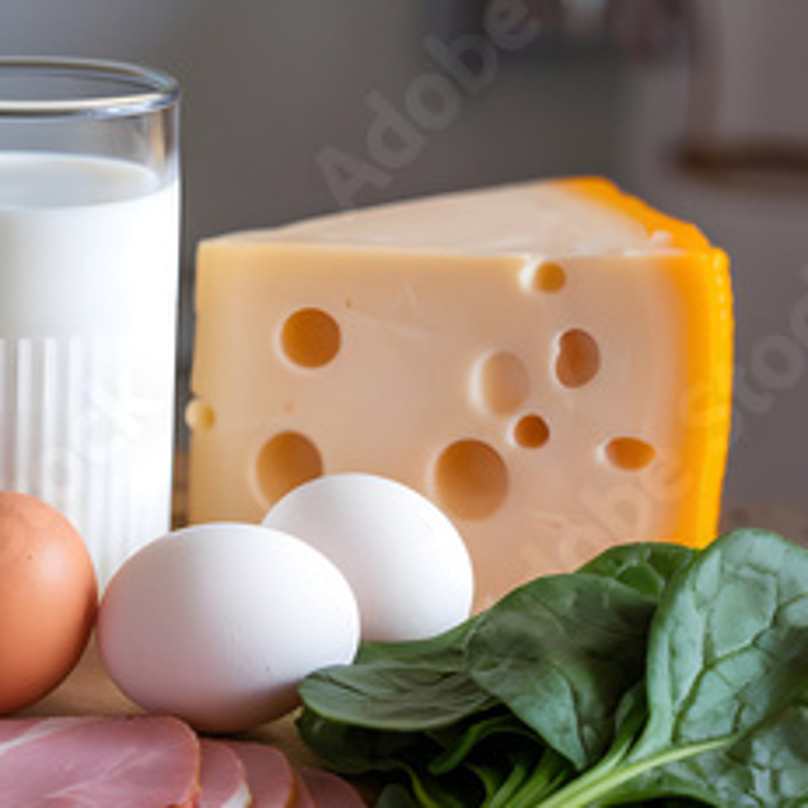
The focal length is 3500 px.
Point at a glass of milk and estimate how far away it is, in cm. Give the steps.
Pixel: (22, 288)
Edges: (8, 57), (99, 575)
Span in pixels = sqrt((99 - 8)**2 + (575 - 57)**2) = 526 px
True span ~ 12.6 cm
Depth = focal length * true span / span in pixels = 3500 * 12.6 / 526 = 83.8 cm
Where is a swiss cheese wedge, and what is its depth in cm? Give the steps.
Pixel: (473, 369)
Edges: (194, 355), (725, 383)
Span in pixels = sqrt((725 - 194)**2 + (383 - 355)**2) = 532 px
True span ~ 13.7 cm
Depth = focal length * true span / span in pixels = 3500 * 13.7 / 532 = 90.1 cm
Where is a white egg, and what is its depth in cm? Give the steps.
Pixel: (225, 624)
Edges: (99, 641), (355, 606)
Span in pixels = sqrt((355 - 99)**2 + (641 - 606)**2) = 258 px
True span ~ 5.7 cm
Depth = focal length * true span / span in pixels = 3500 * 5.7 / 258 = 77.3 cm
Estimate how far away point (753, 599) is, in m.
0.747
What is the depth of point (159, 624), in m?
0.772
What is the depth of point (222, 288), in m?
0.908
